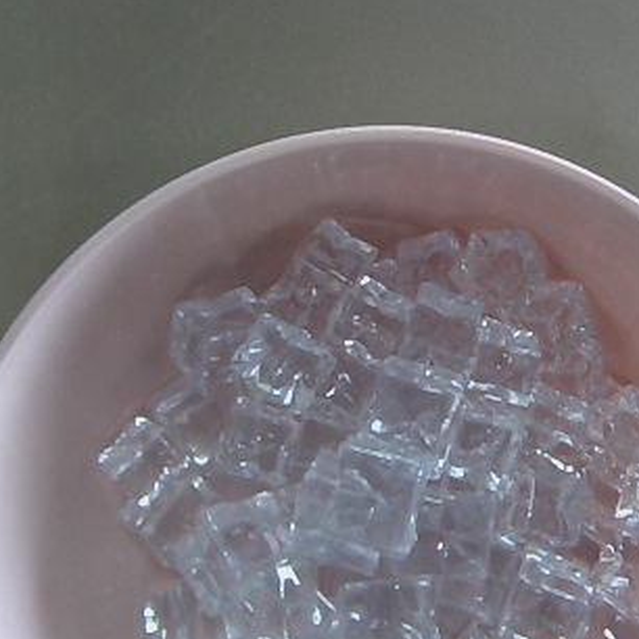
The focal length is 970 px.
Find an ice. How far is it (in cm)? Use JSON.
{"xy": [280, 364], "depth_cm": 27.1}
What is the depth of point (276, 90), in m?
0.32
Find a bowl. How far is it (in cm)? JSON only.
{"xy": [38, 579], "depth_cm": 25.0}
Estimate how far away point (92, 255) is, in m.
0.22
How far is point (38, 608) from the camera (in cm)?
24.9
